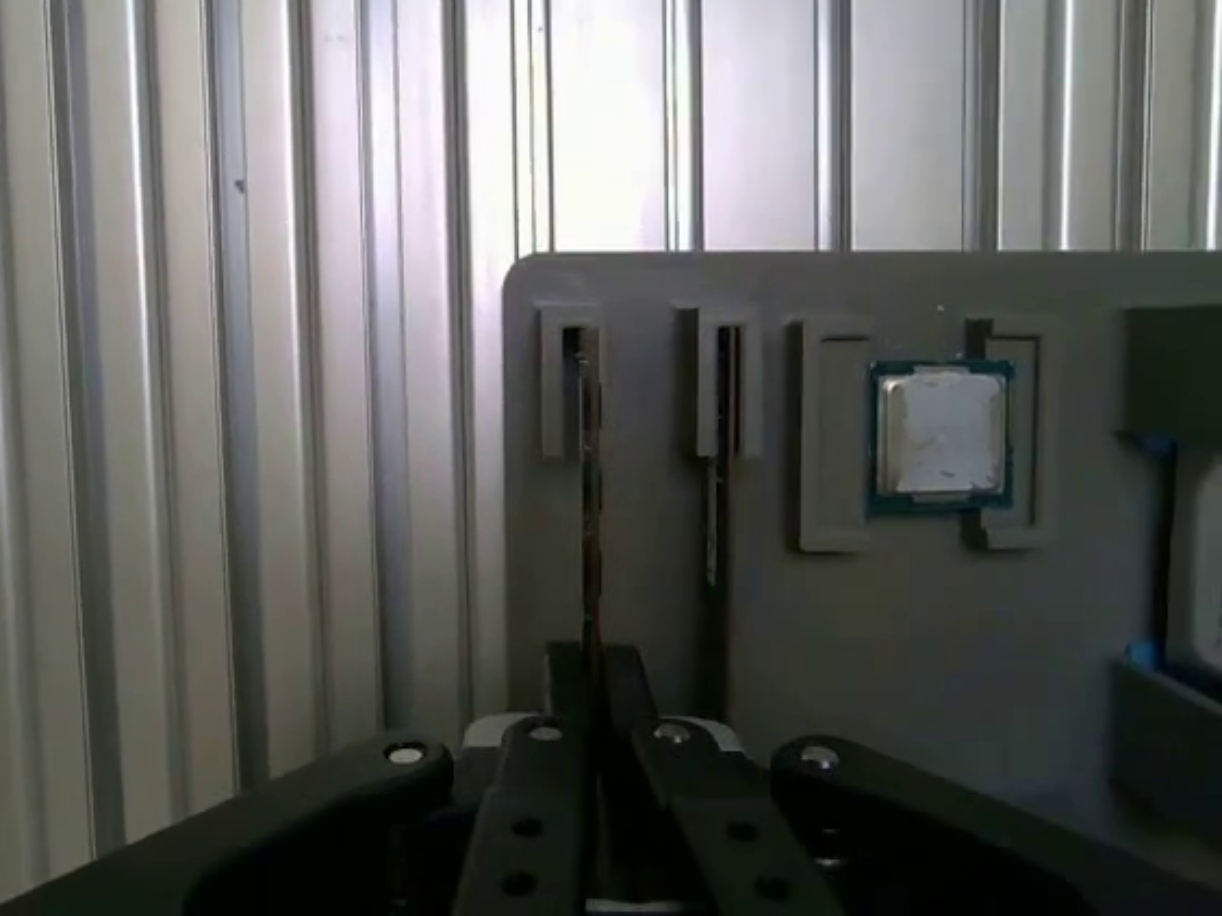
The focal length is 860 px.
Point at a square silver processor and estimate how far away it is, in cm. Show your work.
Pixel: (940, 450)
Edges: (940, 367), (940, 498)
Size in pixels = 498 - 367 = 131 px
Real size ≈ 3.2 cm
Distance from the camera = focal length · real size / size in pixels = 860 · 3.2 / 131 = 21.0 cm
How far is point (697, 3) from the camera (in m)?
0.22
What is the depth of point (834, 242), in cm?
22.4
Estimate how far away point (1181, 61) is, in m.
0.22
